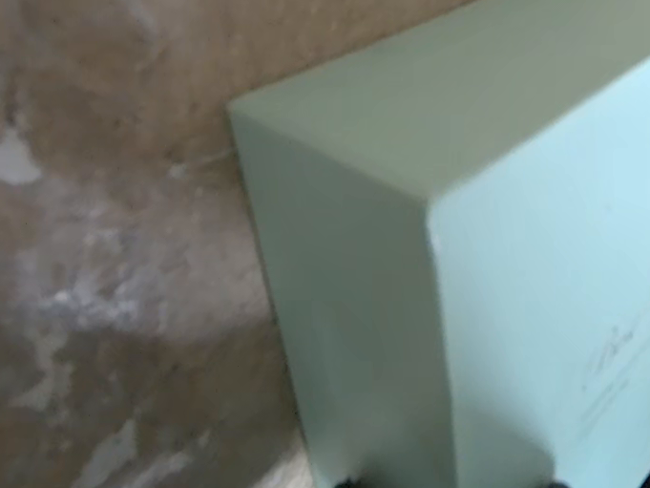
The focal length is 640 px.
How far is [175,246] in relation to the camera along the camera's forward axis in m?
0.085

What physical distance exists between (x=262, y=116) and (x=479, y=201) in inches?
1.14

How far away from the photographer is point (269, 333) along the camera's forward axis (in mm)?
99

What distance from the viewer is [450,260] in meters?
0.061

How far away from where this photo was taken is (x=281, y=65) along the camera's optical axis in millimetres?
84

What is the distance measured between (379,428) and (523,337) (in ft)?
0.073

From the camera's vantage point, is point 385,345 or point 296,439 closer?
point 385,345

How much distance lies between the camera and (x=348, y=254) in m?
0.072

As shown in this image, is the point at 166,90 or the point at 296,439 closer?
the point at 166,90

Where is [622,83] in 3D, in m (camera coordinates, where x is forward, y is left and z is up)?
(0.070, -0.036, 0.018)

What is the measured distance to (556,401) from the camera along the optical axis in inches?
3.38

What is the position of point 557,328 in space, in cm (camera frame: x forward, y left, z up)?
(8.0, -3.0, -1.0)

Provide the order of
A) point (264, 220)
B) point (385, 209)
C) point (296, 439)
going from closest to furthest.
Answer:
point (385, 209) < point (264, 220) < point (296, 439)

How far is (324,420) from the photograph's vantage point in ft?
0.324

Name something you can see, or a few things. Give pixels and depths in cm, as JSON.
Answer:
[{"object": "jewelry box", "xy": [540, 193], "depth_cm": 6.7}]

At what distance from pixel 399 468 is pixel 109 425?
1.41 inches

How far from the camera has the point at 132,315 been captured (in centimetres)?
8.5
